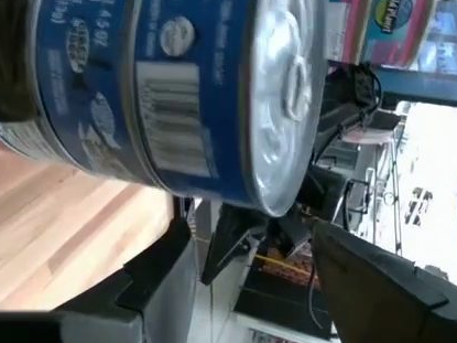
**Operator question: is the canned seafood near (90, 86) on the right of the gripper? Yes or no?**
no

